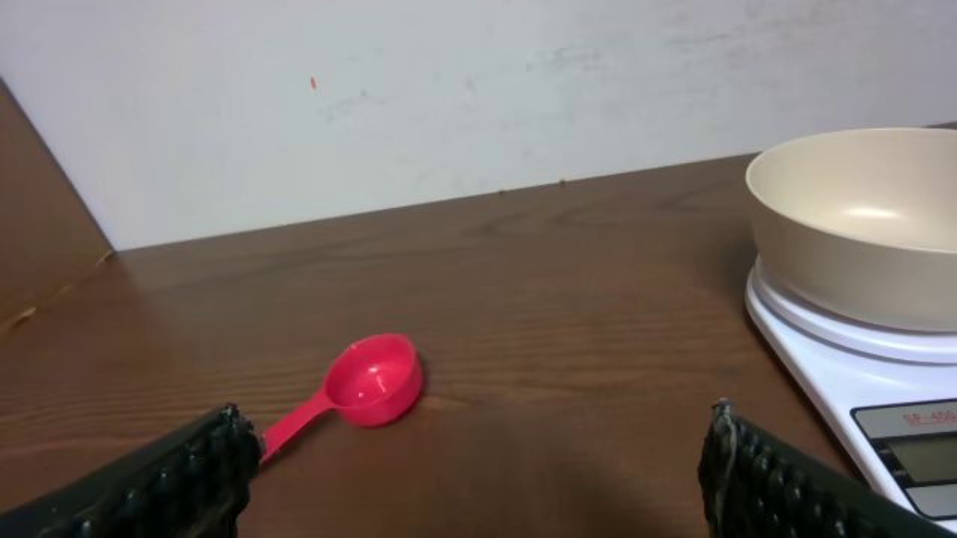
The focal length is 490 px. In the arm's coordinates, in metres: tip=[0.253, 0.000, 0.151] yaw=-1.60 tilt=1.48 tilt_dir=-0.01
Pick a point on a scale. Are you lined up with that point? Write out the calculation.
Scale: at (875, 372)
Spot straight below the gripper: below the picture
Error right in the picture: about 0.191 m
Error up in the picture: about 0.129 m
Picture right, in the arm's axes = (cos(yaw), sin(yaw)) = (cos(-1.60), sin(-1.60)) = (-0.029, -1.000)
Picture up, in the arm's axes = (-sin(yaw), cos(yaw)) = (1.000, -0.029)
Move = error right * picture right + error up * picture up = 0.191 * (-0.029, -1.000) + 0.129 * (1.000, -0.029) = (0.123, -0.195) m
New position = tip + move = (0.253, 0.000) + (0.123, -0.195) = (0.376, -0.195) m
Distance to move = sqrt(0.123^2 + (-0.195)^2) = 0.231 m
Lined up (within 0.02 m)? 0.231 >= 0.02, so no
